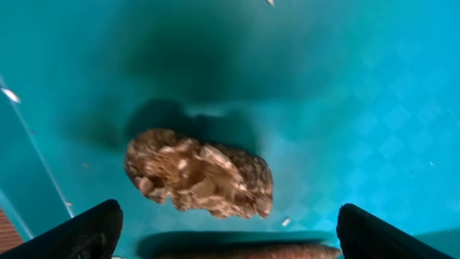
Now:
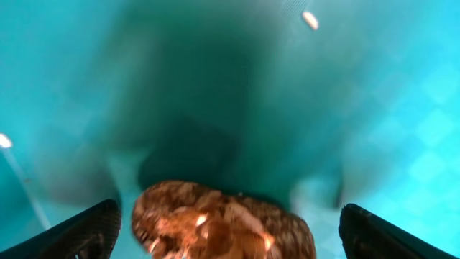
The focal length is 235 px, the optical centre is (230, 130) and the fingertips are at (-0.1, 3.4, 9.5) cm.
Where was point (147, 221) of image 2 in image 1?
[137, 161]
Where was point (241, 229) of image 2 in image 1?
[213, 166]
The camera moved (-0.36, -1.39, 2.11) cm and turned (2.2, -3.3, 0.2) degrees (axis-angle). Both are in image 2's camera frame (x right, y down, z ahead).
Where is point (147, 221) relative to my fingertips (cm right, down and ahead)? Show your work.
Match in image 1: (137, 161)
Lens distortion: small
Without the rotation = (137, 161) rotated by (-2.2, 3.3, -0.2) degrees = (152, 170)
Shift in y = 170 - 221 = -51 px
Pixels from centre = 170 - 130 = 40 px
Depth = (focal length × move down - pixels from centre × move ahead) / shift = (235 × (-1.39) - 40 × 2.11) / (-51) = (-326.65 - 84.4) / (-51) = -411.05 / (-51) = 8.1 cm
Right of the camera = (x - centre x) × depth / focal length = (147 - 230) × 8.1 / 235 = -2.9 cm
Down from the camera = (y - centre y) × depth / focal length = (221 - 130) × 8.1 / 235 = 3.1 cm
Offset = (right, down, depth) - fingertips = (-2.9, 3.1, 8.1) - (-0.1, 3.4, 9.5) = (-2.8, -0.3, -1.4) cm
If I closed now, would that point be between the fingertips? maybe
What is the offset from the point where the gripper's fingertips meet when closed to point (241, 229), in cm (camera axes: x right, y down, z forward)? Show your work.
Match in image 1: (213, 166)
Lens distortion: small
Without the rotation = (213, 166) rotated by (-2.2, 3.3, -0.2) degrees = (227, 175)
Shift in y = 175 - 229 = -54 px
Pixels from centre = 175 - 130 = 45 px
Depth = (focal length × move down - pixels from centre × move ahead) / shift = (235 × (-1.39) - 45 × 2.11) / (-54) = (-326.65 - 94.95) / (-54) = -421.6 / (-54) = 7.8 cm
Right of the camera = (x - centre x) × depth / focal length = (241 - 230) × 7.8 / 235 = 0.4 cm
Down from the camera = (y - centre y) × depth / focal length = (229 - 130) × 7.8 / 235 = 3.3 cm
Offset = (right, down, depth) - fingertips = (0.4, 3.3, 7.8) - (-0.1, 3.4, 9.5) = (0.5, -0.1, -1.7) cm
If I closed now, would that point be between the fingertips? yes
